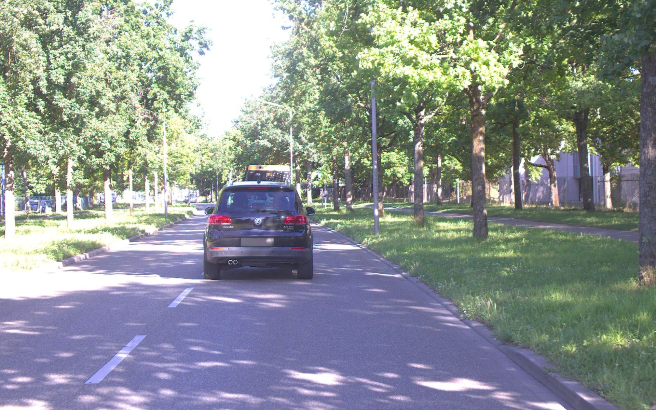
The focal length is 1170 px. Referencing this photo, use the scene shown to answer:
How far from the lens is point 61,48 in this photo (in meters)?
32.8

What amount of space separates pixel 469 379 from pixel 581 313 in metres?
3.41

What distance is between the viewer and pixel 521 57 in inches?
1014

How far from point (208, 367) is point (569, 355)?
306cm

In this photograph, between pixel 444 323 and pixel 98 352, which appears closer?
pixel 98 352

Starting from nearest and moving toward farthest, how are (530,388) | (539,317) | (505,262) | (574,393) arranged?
1. (574,393)
2. (530,388)
3. (539,317)
4. (505,262)

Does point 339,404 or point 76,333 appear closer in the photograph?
point 339,404

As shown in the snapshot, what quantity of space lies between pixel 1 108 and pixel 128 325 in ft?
65.1

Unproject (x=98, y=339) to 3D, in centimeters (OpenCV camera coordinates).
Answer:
(-238, 144, 1223)

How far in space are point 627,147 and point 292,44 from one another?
15.7 m

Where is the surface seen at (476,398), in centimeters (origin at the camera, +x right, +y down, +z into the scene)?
(111, 145, 863)

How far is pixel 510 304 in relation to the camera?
555 inches

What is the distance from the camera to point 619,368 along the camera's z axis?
890cm

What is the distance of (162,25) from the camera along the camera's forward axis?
57.8m

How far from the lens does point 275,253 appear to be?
60.5 ft

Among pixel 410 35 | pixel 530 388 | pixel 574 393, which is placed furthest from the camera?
pixel 410 35

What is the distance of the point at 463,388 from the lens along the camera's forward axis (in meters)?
9.15

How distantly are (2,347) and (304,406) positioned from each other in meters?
4.76

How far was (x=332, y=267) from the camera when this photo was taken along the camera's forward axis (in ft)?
76.7

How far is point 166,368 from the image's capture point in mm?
10104

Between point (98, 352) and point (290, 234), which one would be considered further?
point (290, 234)

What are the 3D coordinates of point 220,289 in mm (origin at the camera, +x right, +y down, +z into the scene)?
(-1628, 1350, 18014)

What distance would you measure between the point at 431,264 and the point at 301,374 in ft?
39.8
